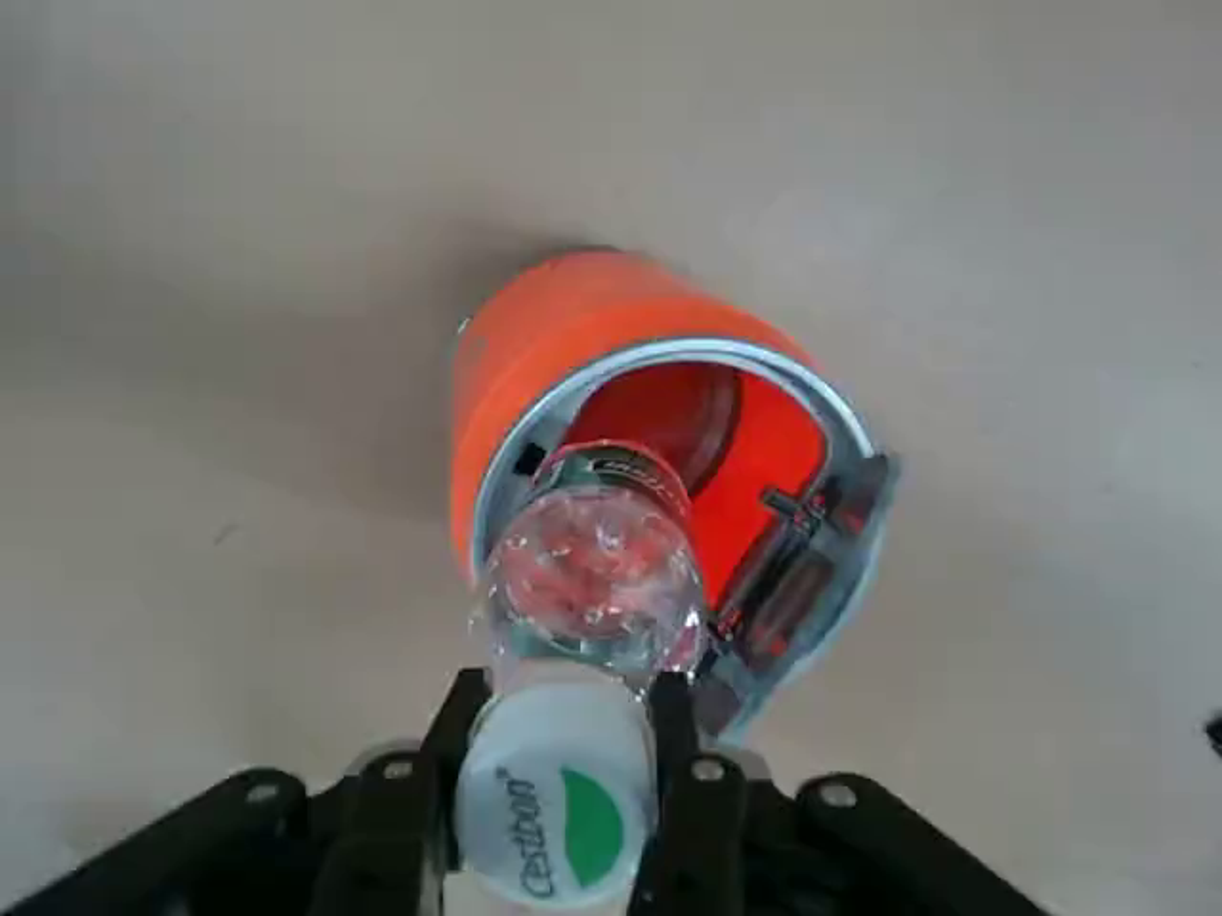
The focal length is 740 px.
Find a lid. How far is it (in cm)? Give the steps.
Position in the image: (554, 800)
Edges: (457, 794), (652, 794)
Span in the image = 652 - 457 = 195 px
Physical span ≈ 3.1 cm
Depth = focal length · physical span / span in the image = 740 · 3.1 / 195 = 11.8 cm
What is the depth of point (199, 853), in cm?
9.1
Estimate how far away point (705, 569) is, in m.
0.322
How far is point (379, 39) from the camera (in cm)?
37.9
